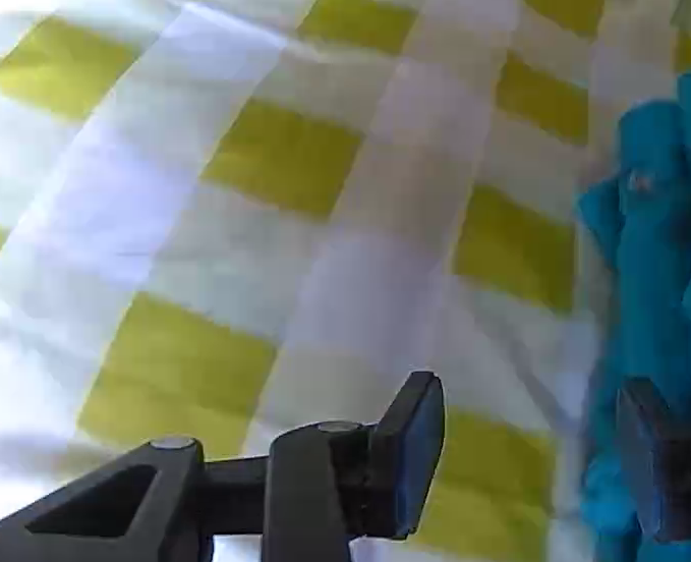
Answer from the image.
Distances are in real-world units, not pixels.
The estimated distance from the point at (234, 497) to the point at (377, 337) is 17.9 centimetres.
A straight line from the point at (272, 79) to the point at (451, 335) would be 14.5 centimetres long.
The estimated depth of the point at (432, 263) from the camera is 29.9 centimetres.
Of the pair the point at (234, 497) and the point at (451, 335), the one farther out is the point at (451, 335).
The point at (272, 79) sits 34.0 centimetres from the camera.
